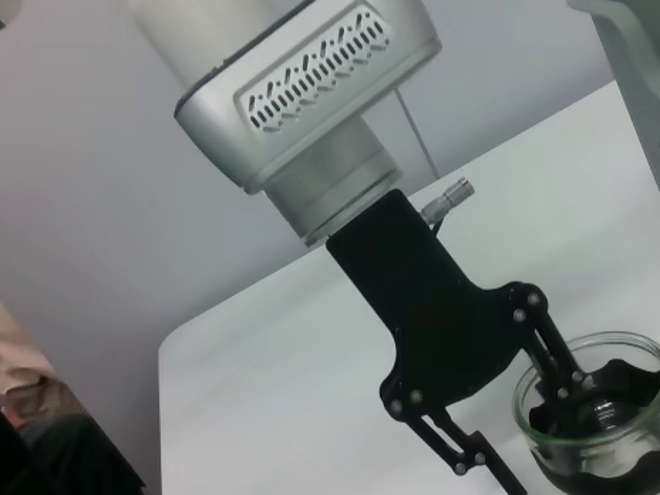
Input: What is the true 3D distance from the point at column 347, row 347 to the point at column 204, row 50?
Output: 30.9 centimeters
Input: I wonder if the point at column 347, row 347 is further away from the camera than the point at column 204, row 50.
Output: yes
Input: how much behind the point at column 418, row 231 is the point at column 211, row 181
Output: 40.0 centimeters
